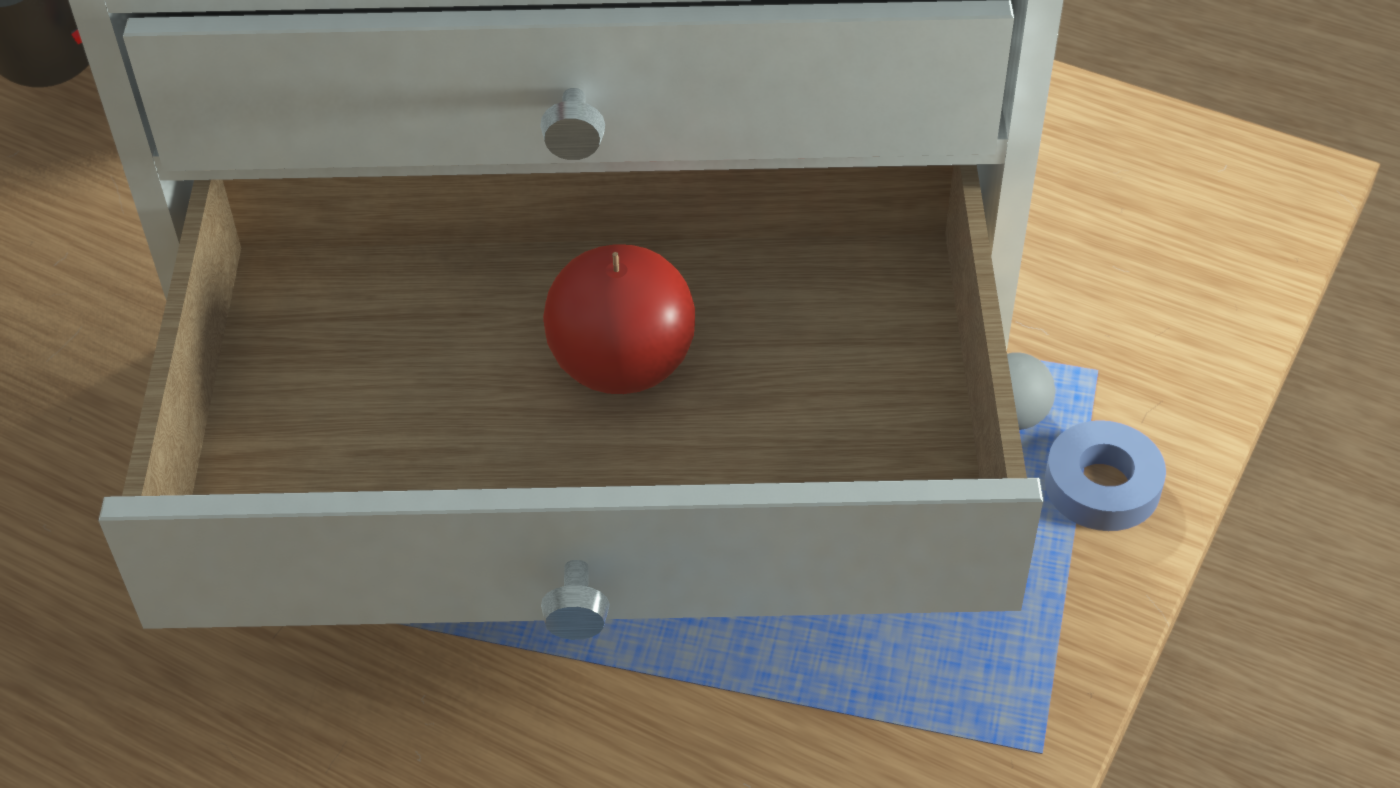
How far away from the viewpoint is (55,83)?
1308mm

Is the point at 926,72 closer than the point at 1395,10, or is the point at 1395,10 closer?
the point at 926,72

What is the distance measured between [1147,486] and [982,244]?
28.9 centimetres

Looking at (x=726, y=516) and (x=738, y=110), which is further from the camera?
(x=738, y=110)

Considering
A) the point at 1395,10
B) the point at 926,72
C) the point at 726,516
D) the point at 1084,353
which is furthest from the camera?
the point at 1395,10

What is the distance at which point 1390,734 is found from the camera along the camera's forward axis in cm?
201.7

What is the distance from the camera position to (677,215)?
0.959 metres

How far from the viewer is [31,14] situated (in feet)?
4.064

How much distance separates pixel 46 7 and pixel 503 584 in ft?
2.127

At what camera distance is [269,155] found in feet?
2.830

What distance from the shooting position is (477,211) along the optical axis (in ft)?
3.132

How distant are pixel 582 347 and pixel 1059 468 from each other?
37.0cm

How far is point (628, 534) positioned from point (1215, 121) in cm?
72.8

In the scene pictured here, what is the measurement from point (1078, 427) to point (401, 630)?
0.411m

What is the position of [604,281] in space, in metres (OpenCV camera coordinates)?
(-0.043, -0.051, 0.864)

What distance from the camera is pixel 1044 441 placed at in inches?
45.46

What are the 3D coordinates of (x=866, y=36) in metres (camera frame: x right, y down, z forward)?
(0.071, -0.152, 0.817)

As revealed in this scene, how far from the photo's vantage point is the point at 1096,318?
122.1cm

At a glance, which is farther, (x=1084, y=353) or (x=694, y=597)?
(x=1084, y=353)

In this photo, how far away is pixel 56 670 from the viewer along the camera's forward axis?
1059 millimetres

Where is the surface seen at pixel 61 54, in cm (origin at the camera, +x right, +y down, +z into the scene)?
(-42.7, -22.7, 128.6)

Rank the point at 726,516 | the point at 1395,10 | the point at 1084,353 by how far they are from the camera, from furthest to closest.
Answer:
the point at 1395,10, the point at 1084,353, the point at 726,516

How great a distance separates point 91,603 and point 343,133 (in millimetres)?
380
